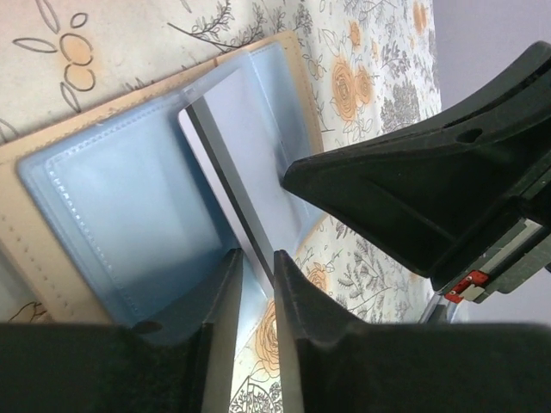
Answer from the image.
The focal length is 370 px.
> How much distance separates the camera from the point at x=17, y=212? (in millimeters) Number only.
88
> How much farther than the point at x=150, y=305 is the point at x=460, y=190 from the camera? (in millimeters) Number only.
42
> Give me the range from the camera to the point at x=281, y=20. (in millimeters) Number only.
200
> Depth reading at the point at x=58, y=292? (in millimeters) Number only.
95
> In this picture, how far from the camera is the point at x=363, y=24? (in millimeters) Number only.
307
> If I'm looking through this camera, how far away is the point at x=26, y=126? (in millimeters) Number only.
93
